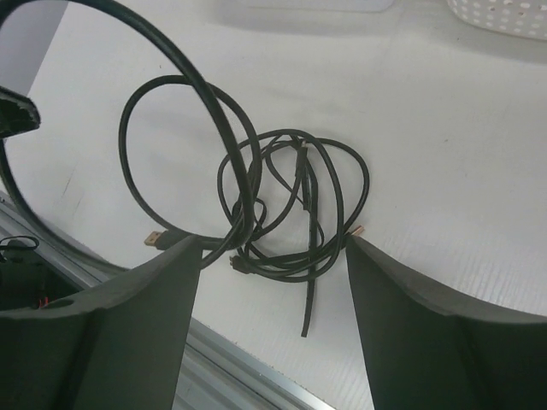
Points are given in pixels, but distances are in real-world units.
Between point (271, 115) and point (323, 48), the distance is 4 inches.
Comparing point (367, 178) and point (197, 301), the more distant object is point (197, 301).
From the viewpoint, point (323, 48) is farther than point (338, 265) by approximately 2 inches.
